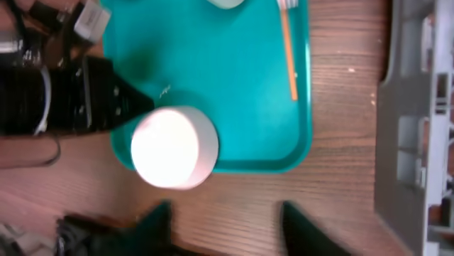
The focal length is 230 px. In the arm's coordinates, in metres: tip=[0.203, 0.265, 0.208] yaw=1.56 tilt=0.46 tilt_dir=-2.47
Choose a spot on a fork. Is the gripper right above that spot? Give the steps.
Fork: pixel (289, 57)
Spot straight below the gripper: (274, 141)
Gap right in the image ≈ 0.015 m
Gap up in the image ≈ 0.105 m
Image right, in the arm's axes = (cos(yaw), sin(yaw)) = (cos(1.56), sin(1.56)) = (0.011, 1.000)
Image up, in the arm's axes = (-sin(yaw), cos(yaw)) = (-1.000, 0.011)
Move = gap right * image right + gap up * image up = 0.015 * (0.011, 1.000) + 0.105 * (-1.000, 0.011) = (-0.105, 0.016) m
New position = tip + move = (0.203, 0.265) + (-0.105, 0.016) = (0.098, 0.281) m
Distance to move = sqrt((-0.105)^2 + 0.016^2) = 0.106 m
Lined up (within 0.02 m)? 0.106 >= 0.02, so no
